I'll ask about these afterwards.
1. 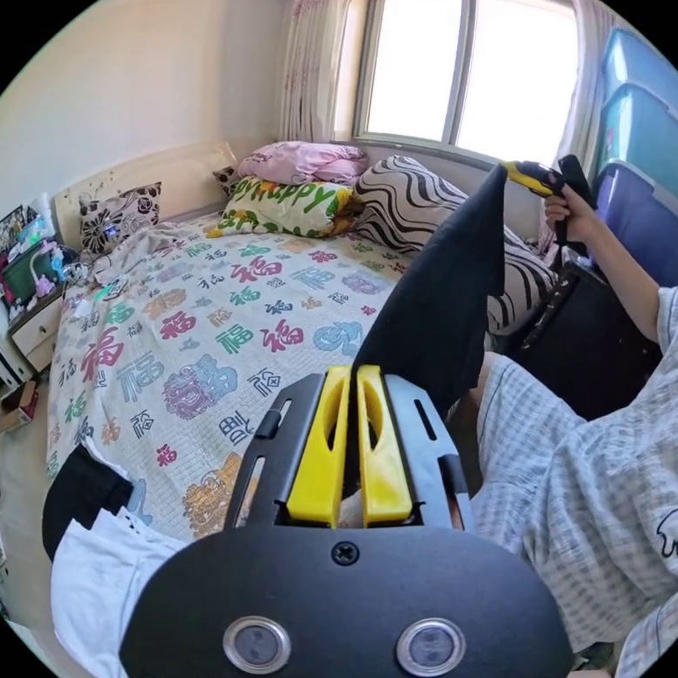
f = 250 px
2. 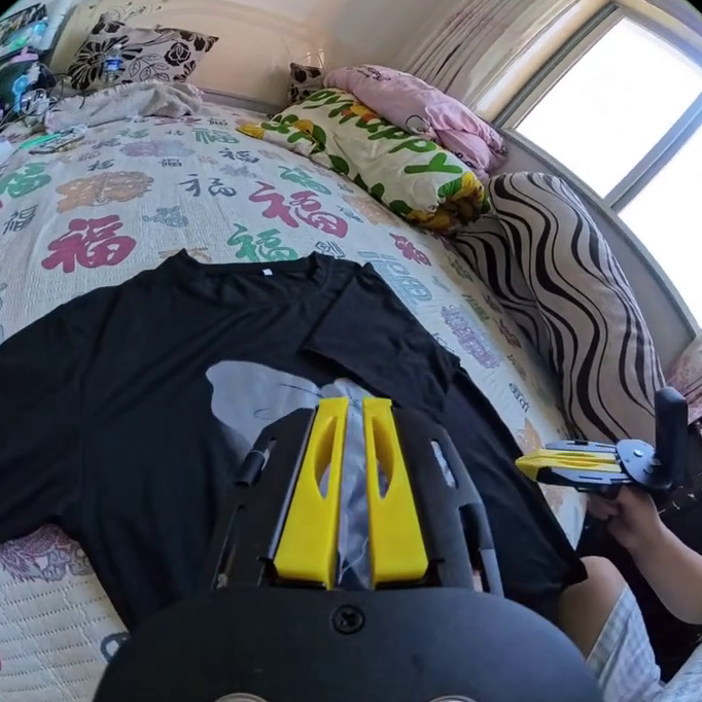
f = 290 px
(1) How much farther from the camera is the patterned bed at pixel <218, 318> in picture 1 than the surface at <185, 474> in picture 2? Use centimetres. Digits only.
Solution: 62.2
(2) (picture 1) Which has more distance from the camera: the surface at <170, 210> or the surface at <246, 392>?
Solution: surface at <170, 210>
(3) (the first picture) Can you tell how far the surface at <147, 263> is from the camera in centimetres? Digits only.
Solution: 124.4
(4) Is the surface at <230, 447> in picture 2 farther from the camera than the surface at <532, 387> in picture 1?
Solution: no
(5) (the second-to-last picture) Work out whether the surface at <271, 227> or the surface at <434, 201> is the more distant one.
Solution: surface at <271, 227>
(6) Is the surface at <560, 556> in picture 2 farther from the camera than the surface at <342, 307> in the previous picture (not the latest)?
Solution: no
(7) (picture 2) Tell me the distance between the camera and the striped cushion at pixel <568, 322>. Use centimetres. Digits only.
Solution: 69.8
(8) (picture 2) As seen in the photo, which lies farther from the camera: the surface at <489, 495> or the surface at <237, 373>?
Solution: surface at <489, 495>
